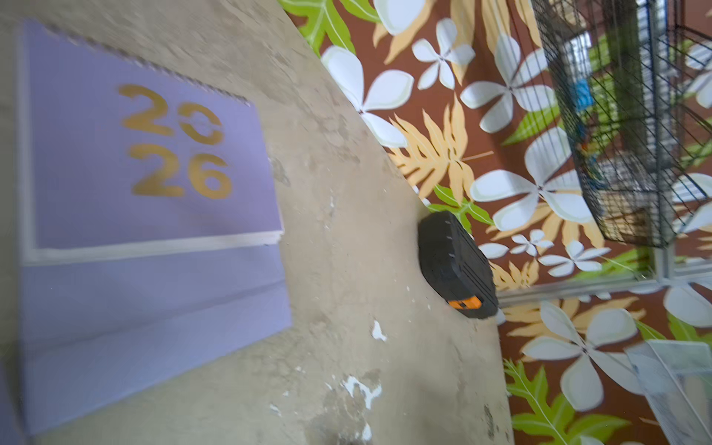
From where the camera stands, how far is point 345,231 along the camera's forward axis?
32.9 cm

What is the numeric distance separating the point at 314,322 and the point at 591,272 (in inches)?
31.87

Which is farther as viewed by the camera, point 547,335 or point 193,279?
point 547,335

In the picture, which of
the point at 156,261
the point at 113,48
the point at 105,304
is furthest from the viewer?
the point at 113,48

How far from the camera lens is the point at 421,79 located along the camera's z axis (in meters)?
0.44

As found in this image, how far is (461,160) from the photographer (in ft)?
1.75

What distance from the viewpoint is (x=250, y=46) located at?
0.972ft

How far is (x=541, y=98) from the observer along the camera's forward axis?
1.382 feet

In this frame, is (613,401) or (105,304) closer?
(105,304)

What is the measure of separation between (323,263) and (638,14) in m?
0.48

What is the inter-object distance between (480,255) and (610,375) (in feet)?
1.36

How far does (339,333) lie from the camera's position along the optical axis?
272 mm

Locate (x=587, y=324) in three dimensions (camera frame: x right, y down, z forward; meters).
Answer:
(0.621, 0.256, 0.662)

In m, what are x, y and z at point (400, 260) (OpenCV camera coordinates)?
(0.076, 0.060, 0.418)

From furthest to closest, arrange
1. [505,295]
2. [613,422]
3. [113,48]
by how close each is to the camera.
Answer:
[505,295] → [613,422] → [113,48]

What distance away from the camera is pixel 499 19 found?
363mm

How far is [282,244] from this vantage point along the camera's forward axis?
9.81 inches

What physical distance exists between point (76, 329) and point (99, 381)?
0.093ft

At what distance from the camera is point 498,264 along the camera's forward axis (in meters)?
0.74

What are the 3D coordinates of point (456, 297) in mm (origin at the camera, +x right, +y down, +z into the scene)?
(192, 135, 474)

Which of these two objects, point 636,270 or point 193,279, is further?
point 636,270

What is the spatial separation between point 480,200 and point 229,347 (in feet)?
1.92

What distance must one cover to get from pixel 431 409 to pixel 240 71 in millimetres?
483
